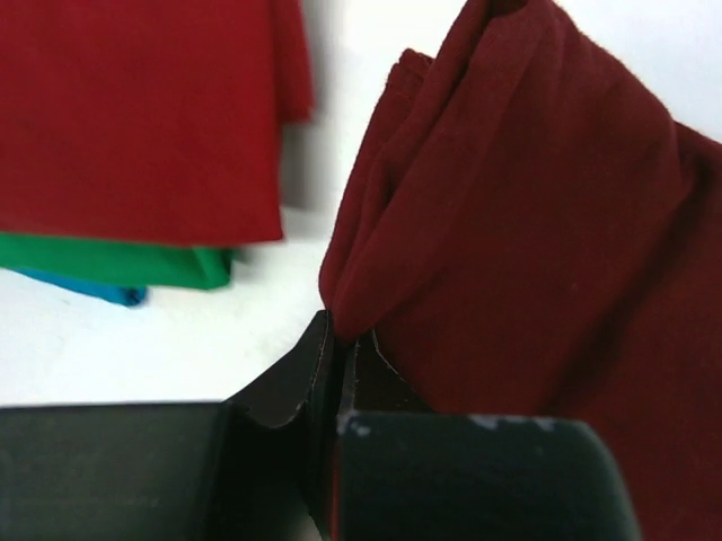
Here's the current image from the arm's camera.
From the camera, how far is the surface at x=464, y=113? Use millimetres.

About 134 millimetres.

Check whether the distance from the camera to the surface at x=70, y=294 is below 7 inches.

no

